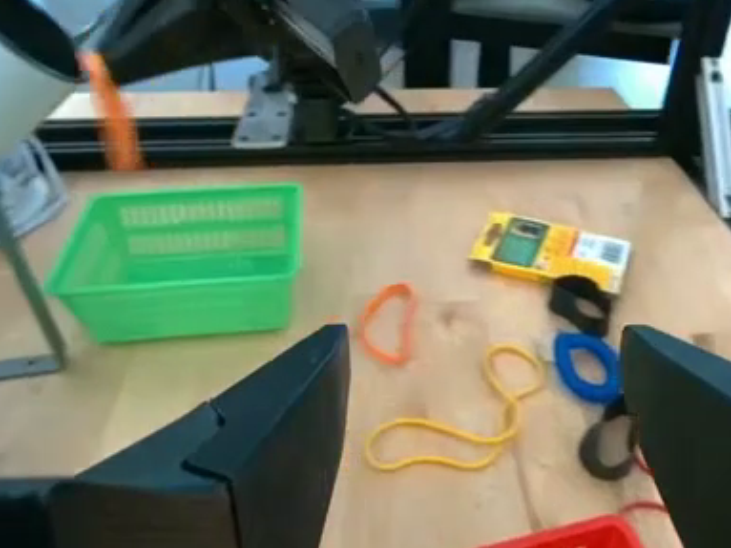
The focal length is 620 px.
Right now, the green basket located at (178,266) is 42.3 cm from the gripper tips.
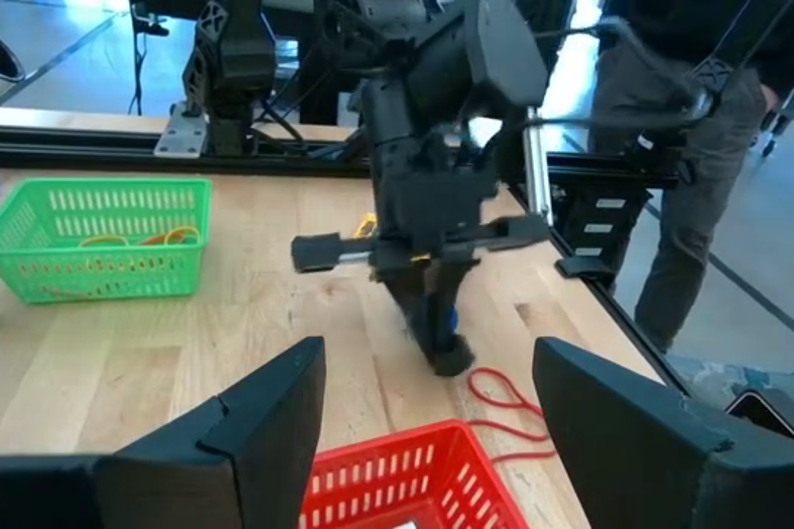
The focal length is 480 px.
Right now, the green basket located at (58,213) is 43.6 cm from the gripper tips.
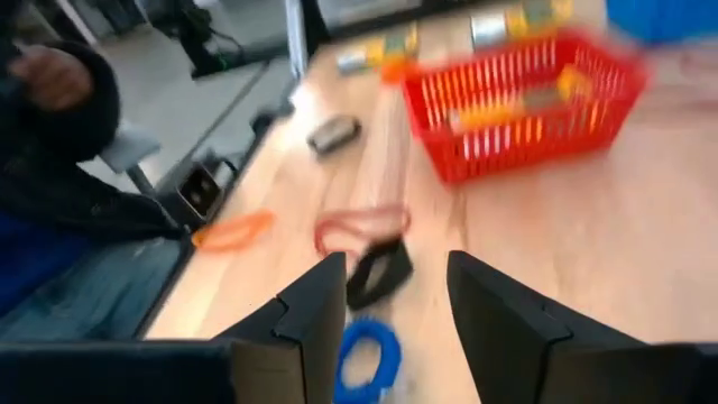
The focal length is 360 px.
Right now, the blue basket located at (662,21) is 39.3 cm from the gripper tips.
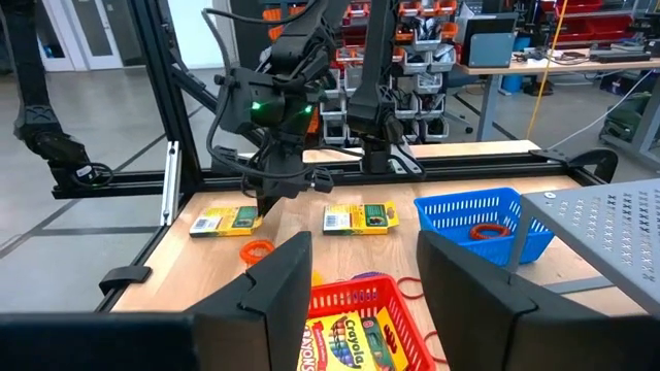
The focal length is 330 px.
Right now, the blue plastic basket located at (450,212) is 42.3 cm from the gripper tips.
